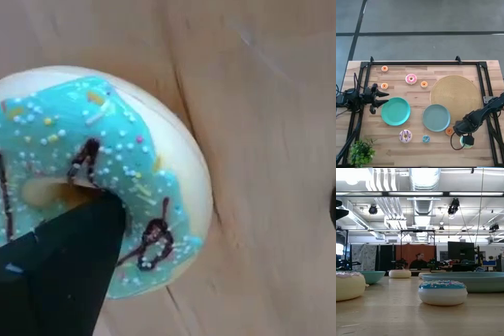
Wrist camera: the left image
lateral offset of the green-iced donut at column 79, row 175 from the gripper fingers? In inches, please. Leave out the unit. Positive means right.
-1.7
